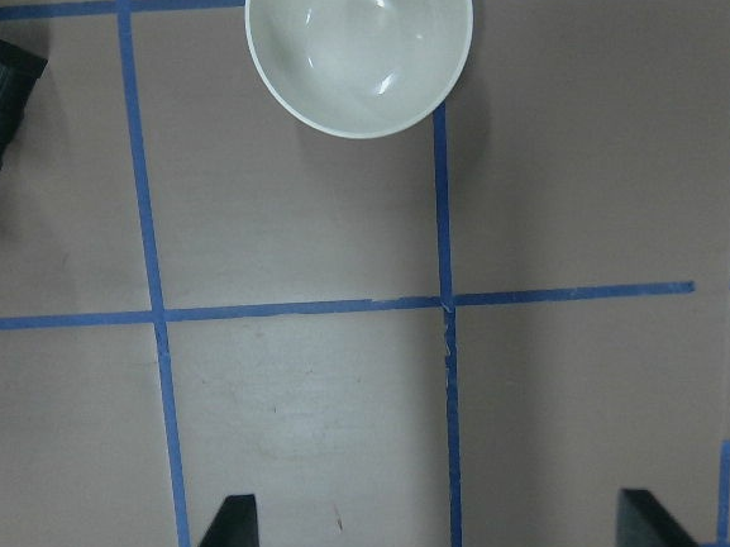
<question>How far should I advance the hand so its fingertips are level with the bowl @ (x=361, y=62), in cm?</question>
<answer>It's 32 cm.</answer>
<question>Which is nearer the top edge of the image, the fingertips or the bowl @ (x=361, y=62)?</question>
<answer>The bowl @ (x=361, y=62) is closer to the top edge than the fingertips.</answer>
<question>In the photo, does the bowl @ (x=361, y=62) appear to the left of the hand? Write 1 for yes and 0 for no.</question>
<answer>1</answer>
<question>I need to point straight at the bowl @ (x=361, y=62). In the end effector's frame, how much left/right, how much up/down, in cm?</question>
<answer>It's 4 cm left and 20 cm up in the gripper's frame.</answer>
